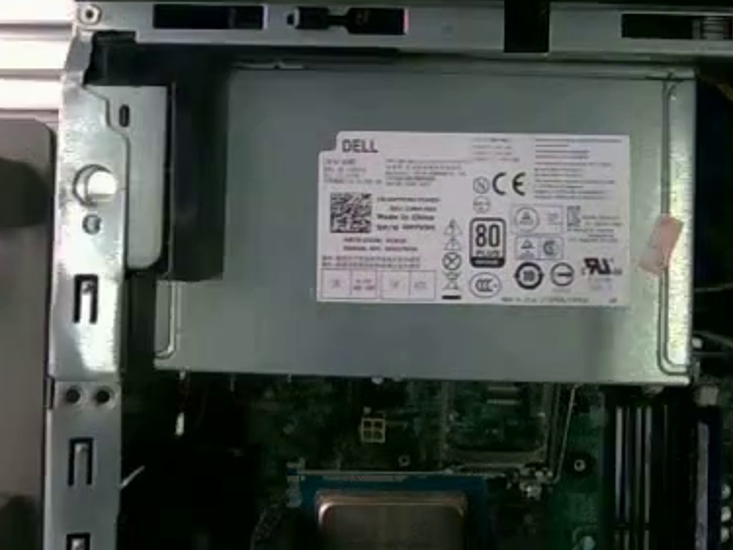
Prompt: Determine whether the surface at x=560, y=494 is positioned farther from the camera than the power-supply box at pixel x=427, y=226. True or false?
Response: True

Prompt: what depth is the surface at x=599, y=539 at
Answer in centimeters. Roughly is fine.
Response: 34 cm

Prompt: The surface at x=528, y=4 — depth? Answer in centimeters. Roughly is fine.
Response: 18 cm

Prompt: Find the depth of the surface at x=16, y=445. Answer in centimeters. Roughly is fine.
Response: 35 cm

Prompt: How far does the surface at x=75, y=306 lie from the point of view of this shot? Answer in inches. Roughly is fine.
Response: 7 in

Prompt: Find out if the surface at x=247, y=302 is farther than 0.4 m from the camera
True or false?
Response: False

